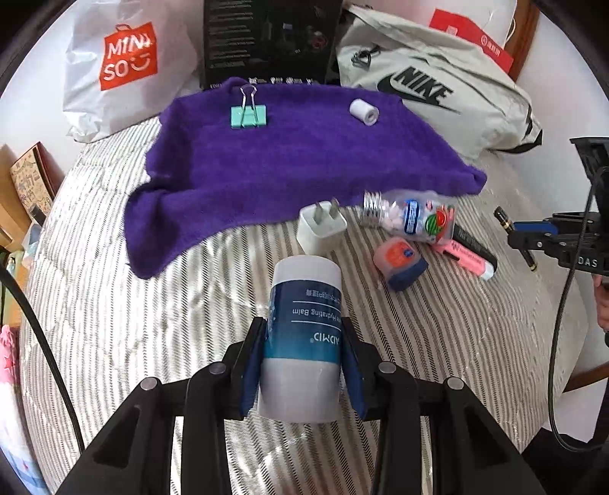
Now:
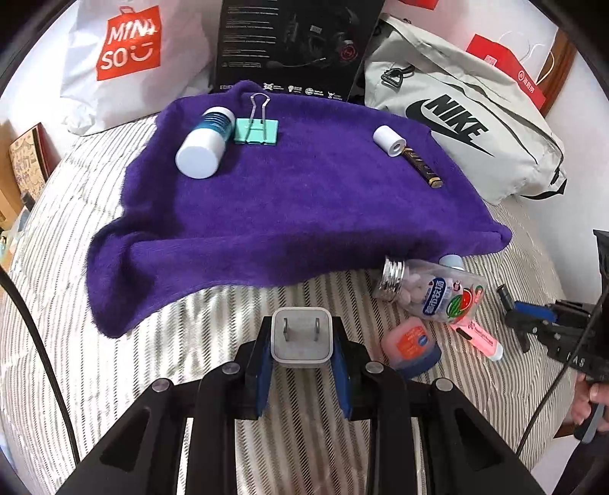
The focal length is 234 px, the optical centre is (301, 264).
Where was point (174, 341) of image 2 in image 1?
[198, 275]
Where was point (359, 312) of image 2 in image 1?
[351, 237]
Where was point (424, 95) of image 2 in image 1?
[391, 70]
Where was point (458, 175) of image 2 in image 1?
[429, 132]
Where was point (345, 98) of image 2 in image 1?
[323, 82]
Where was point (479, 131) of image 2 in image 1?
[445, 94]
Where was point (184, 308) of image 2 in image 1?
[205, 247]
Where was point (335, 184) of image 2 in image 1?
[320, 148]
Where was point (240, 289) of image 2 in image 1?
[250, 228]
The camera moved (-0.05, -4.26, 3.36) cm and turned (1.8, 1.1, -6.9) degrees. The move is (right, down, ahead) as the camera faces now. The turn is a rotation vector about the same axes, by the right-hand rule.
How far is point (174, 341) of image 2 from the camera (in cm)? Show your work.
In image 1: (198, 275)
Lens distortion: too large to triangulate
Depth by eye ~ 11.9 cm
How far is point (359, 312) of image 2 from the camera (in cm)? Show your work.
In image 1: (351, 237)
Lens distortion: small
Corrected for the turn = (351, 237) rotated by (-1.8, -1.1, 6.9) degrees = (349, 250)
Parallax in y = 250 - 312 = -62 px
Pixels from centre = 250 - 264 = -14 px
Depth = (focal length * move down - pixels from centre * move ahead) / parallax = (234 * (-4.26) - (-14) * 3.36) / (-62) = (-996.84 - (-47.04)) / (-62) = -949.8 / (-62) = 15.3 cm
